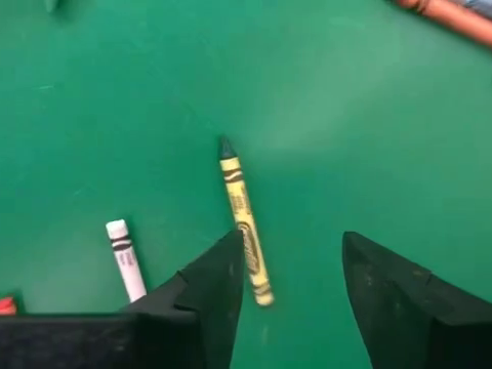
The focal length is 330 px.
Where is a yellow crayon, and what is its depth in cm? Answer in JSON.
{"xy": [244, 221], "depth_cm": 16.0}
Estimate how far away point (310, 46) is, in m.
0.16
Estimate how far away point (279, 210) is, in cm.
16.9
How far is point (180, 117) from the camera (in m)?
0.15
